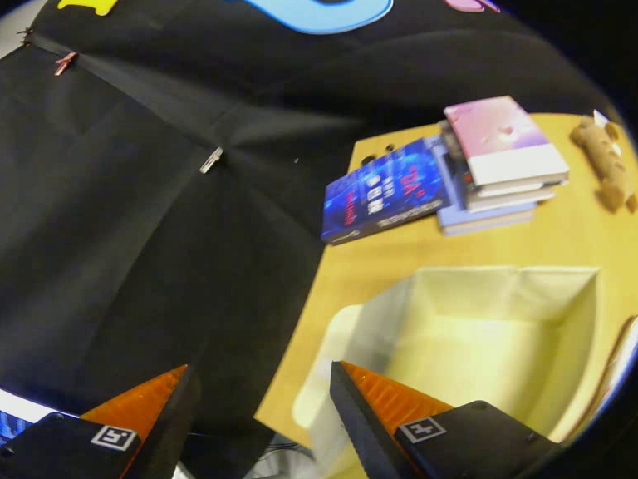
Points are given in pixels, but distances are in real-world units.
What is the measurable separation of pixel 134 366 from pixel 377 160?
2.852ft

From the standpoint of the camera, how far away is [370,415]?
83 millimetres

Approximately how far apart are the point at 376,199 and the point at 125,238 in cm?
63.0

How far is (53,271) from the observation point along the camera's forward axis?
433mm

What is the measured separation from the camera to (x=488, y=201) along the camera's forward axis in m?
0.363

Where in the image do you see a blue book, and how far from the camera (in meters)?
[386, 191], 0.502 meters

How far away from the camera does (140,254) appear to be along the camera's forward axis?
2.035ft

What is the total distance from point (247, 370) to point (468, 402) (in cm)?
75.4

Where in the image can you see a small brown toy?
(605,165)

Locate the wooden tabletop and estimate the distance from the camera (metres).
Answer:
(358, 266), 0.529 metres

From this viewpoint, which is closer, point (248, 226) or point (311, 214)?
point (248, 226)

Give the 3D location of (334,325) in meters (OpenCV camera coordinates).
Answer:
(0.033, 0.178, 0.476)

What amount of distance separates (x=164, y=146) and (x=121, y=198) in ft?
0.766

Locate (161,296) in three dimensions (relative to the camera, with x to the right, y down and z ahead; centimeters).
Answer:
(-43.1, 17.8, 64.8)

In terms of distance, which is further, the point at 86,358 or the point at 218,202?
the point at 218,202

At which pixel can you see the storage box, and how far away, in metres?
(473, 340), 0.303 metres

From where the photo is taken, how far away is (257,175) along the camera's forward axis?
0.891 metres

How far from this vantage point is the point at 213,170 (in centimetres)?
81.2

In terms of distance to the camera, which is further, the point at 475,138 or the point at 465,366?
the point at 475,138

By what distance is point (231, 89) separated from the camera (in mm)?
650

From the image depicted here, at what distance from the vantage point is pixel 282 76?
0.596 meters
